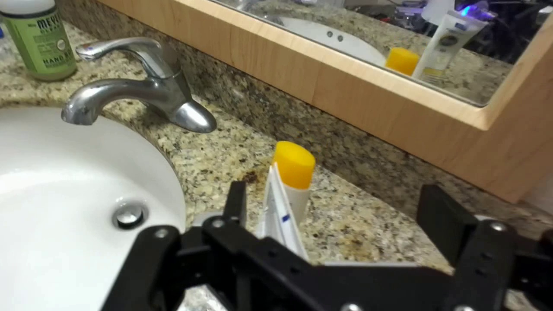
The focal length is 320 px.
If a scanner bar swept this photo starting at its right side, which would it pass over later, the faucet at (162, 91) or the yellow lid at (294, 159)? the faucet
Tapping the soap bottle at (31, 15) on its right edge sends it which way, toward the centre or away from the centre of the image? away from the centre
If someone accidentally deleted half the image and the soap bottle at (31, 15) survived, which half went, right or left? right
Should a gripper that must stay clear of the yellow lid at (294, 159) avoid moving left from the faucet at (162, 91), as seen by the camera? no
